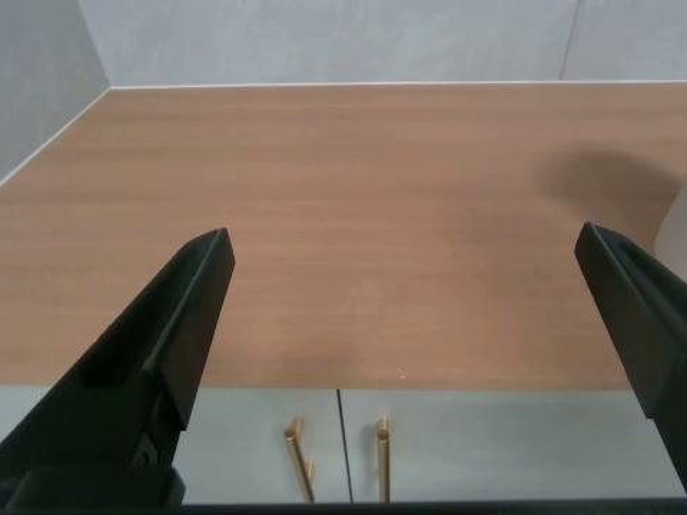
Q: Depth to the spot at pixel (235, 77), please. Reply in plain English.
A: Roughly 0.823 metres from the viewpoint.
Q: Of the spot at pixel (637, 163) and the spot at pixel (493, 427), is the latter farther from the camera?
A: Nope
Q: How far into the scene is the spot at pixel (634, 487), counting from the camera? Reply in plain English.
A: Maybe 0.496 metres.
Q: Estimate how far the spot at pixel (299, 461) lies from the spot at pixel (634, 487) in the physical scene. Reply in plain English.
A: 0.386 metres or so.
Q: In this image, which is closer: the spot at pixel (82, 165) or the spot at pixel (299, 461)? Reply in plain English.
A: The spot at pixel (299, 461) is closer.
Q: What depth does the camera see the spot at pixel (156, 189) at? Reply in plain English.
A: Somewhere near 0.566 metres.
